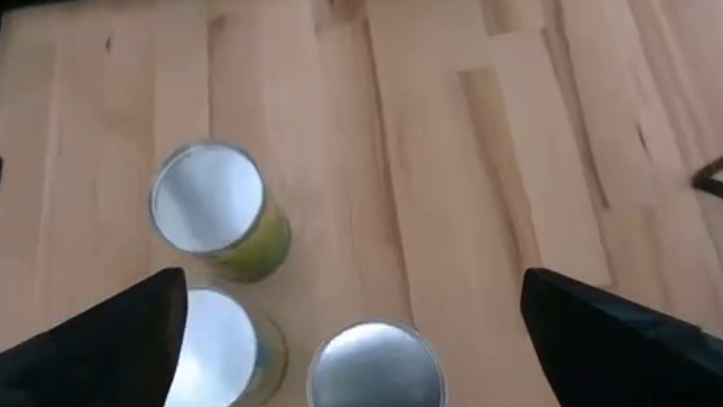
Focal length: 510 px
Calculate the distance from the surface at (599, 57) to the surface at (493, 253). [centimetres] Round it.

Close to 18 cm.

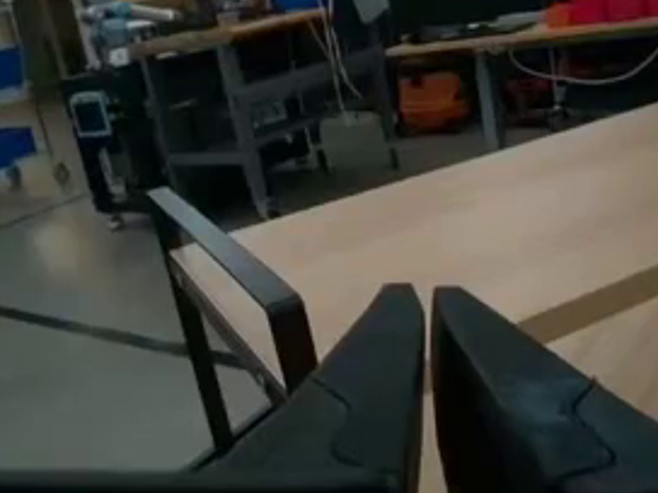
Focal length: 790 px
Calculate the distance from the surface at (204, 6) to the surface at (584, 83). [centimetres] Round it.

Close to 187 cm.

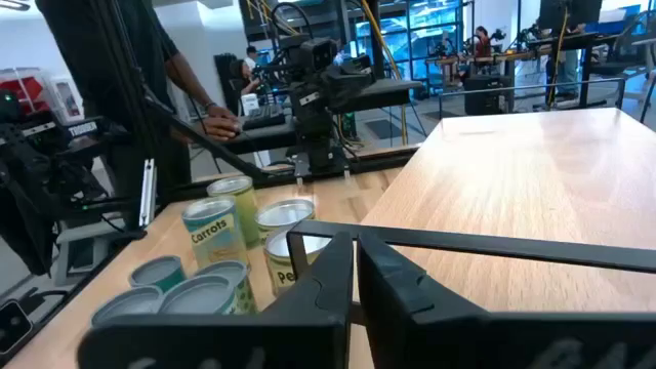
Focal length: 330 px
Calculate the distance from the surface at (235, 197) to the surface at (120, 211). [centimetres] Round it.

Close to 46 cm.

